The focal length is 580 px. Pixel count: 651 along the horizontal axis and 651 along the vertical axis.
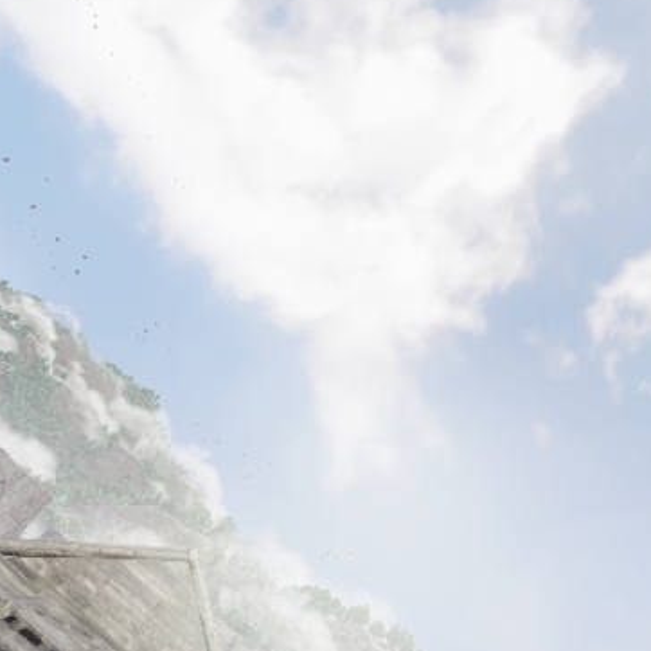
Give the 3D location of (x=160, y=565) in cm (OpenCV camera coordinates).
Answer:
(-445, 675, 1553)

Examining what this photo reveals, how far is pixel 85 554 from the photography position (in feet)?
50.2

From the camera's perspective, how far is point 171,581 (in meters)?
15.3

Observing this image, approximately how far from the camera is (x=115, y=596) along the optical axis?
14892mm

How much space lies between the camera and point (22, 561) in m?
15.0

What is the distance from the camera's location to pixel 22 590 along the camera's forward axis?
1392 cm

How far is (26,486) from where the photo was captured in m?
42.6

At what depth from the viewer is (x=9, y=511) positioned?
41325mm

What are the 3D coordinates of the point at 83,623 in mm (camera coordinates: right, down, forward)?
(-6110, 7738, 14400)

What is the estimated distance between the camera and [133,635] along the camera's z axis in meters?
14.4

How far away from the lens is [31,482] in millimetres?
42820

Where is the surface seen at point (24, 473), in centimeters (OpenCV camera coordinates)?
(-2202, 1143, 4301)
